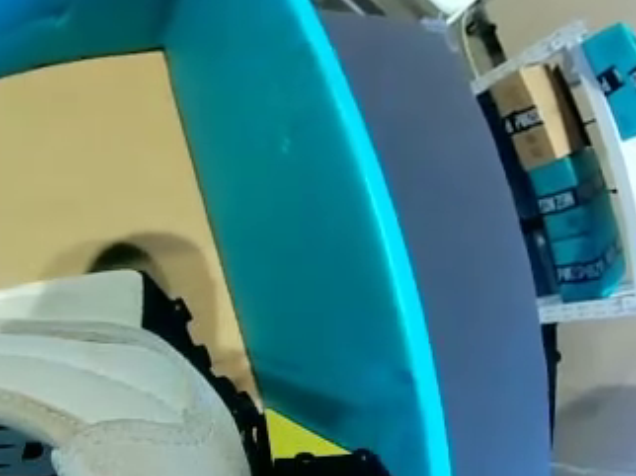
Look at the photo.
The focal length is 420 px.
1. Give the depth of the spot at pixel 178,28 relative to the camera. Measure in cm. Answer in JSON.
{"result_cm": 20.6}
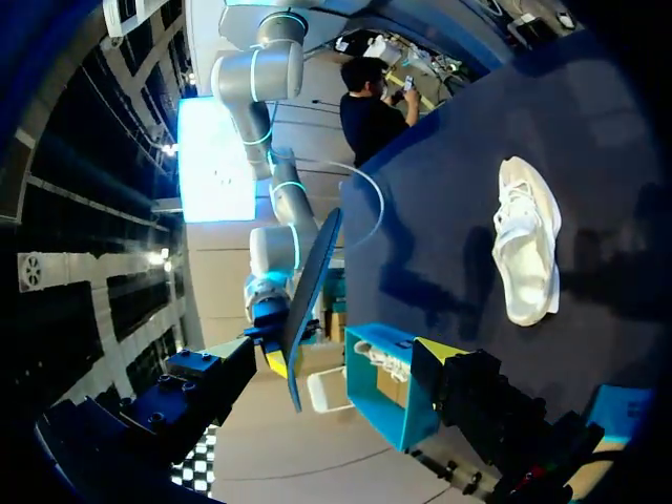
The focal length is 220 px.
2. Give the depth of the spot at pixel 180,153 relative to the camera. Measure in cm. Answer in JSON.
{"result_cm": 121.5}
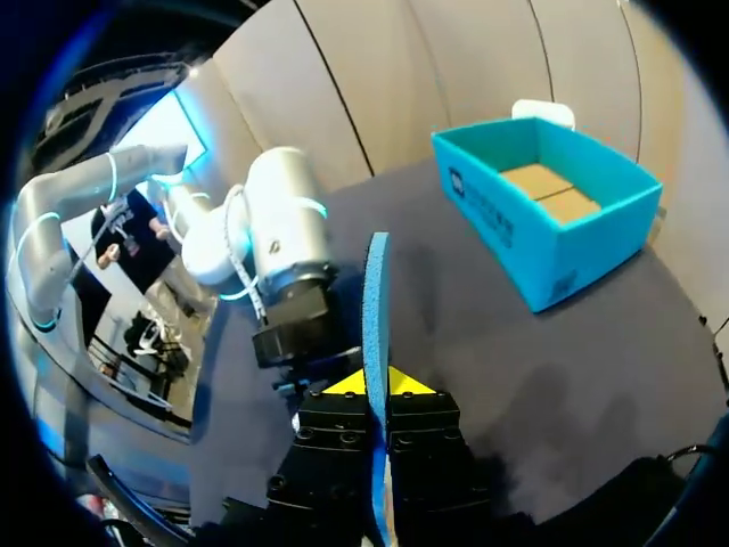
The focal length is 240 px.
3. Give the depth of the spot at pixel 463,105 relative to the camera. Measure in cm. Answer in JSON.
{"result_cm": 122.9}
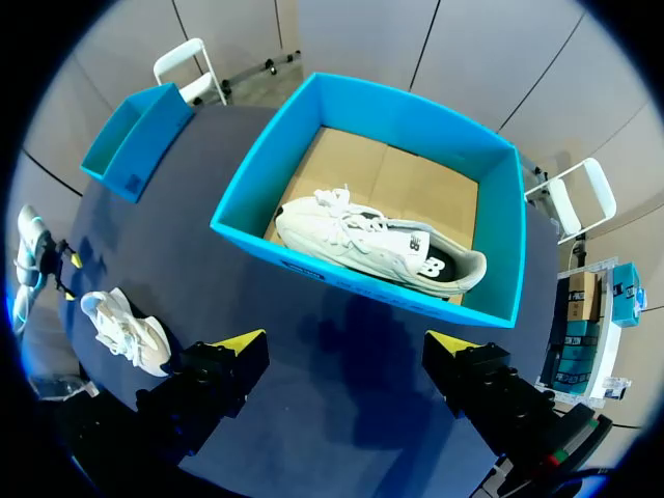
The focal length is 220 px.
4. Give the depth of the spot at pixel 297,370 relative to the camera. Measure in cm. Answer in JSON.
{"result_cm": 30.3}
